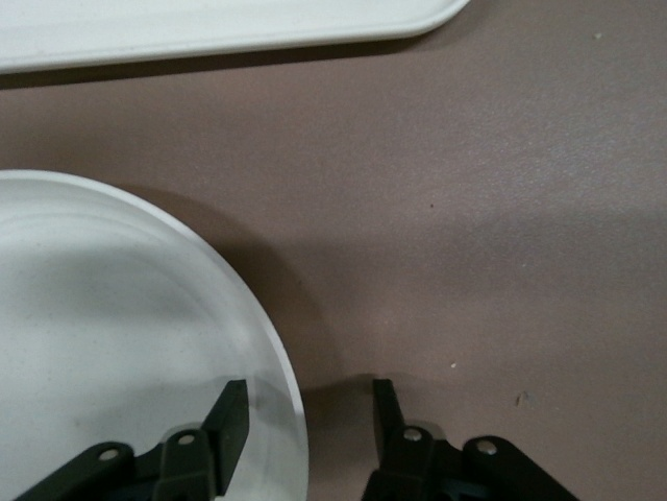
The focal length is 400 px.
Point to a plate, then give the depth in mm. Answer in JSON.
=> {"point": [104, 314], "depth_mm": 159}
What's the distance to pixel 10,156 from the camera position, in mm? Roughly is fine. Answer in JSON.
=> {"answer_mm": 164}
Is pixel 141,220 more than 400 millimetres from where the picture was taken? Answer in JSON.
=> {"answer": false}
